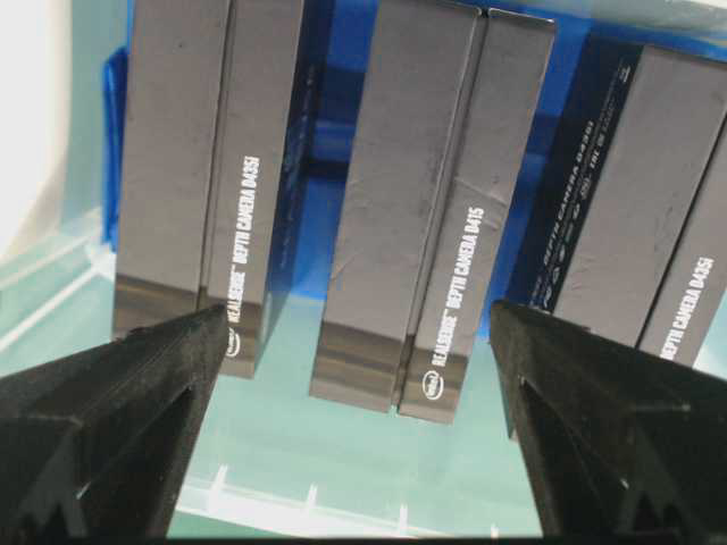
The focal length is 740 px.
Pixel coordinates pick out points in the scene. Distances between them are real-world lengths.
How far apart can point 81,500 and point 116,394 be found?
14mm

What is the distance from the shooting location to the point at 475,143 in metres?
0.239

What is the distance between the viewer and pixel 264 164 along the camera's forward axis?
0.867 ft

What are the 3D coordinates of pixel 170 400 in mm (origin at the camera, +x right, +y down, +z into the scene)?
(-30, 18, 119)

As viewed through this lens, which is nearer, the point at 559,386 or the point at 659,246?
the point at 559,386

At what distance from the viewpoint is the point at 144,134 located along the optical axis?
26.3 cm

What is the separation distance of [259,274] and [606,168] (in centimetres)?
13.1

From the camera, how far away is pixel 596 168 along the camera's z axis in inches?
9.45

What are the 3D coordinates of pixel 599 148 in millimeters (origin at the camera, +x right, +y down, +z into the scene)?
(82, -47, 250)

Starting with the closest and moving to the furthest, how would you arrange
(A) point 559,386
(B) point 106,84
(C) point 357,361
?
(A) point 559,386 < (C) point 357,361 < (B) point 106,84

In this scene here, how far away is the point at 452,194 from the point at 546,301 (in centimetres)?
5.9

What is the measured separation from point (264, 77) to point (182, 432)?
0.514ft

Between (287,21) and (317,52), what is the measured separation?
0.133ft

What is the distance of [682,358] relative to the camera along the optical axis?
9.86 inches

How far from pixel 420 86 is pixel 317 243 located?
0.413ft

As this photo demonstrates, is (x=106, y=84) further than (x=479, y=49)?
Yes

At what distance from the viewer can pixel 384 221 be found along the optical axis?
252 mm

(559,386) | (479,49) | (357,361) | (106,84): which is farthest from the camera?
(106,84)

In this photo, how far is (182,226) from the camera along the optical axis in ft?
0.907

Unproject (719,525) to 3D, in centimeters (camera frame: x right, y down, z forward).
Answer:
(3.7, 2.5, 7.6)

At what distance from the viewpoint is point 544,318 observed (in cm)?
13.0

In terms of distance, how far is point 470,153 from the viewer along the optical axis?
0.240 meters
